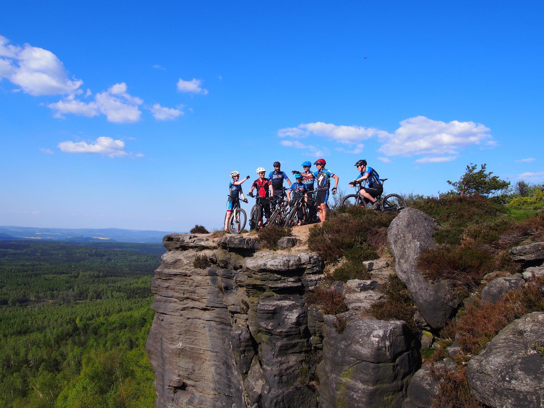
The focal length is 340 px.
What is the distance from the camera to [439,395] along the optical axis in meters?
7.66

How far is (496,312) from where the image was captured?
7.61m

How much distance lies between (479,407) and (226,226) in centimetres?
1228

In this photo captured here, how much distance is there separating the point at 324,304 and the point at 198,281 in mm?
7126

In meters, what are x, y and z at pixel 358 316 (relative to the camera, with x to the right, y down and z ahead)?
(2.55, 3.33, 10.15)

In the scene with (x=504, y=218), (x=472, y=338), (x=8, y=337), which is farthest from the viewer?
(x=8, y=337)

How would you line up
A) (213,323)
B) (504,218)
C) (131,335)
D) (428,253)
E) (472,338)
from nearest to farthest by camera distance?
(472,338) < (428,253) < (504,218) < (213,323) < (131,335)

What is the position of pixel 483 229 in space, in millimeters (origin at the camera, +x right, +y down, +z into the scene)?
(6545, 802, 10633)

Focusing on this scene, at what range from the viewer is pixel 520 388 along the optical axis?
234 inches

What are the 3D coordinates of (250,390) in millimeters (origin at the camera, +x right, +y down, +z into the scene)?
(-754, 6654, 12273)

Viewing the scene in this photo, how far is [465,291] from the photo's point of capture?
945 centimetres

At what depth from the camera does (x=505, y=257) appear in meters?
9.34

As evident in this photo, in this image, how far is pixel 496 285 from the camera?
8445 mm

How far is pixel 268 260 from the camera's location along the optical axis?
12625 mm

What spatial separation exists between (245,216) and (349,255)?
19.3 ft

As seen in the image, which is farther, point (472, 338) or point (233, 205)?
point (233, 205)

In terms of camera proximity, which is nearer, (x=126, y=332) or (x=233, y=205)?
(x=233, y=205)

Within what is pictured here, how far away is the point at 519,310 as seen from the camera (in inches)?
283

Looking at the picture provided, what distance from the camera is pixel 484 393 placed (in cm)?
643

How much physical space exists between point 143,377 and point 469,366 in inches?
1385

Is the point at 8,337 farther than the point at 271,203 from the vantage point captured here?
Yes

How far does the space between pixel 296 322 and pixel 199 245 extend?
683 centimetres

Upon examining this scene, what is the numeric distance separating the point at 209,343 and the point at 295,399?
6.01 m
